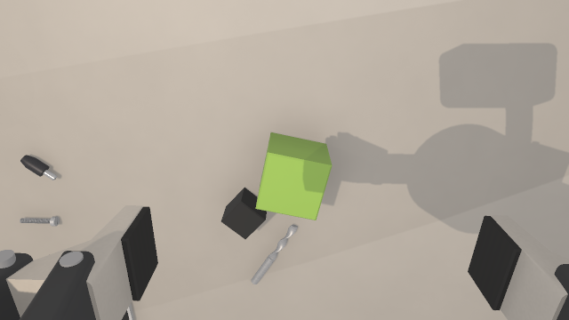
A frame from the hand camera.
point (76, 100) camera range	31.2 cm
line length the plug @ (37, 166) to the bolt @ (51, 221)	5.9 cm
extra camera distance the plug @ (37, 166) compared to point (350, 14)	4.4 cm
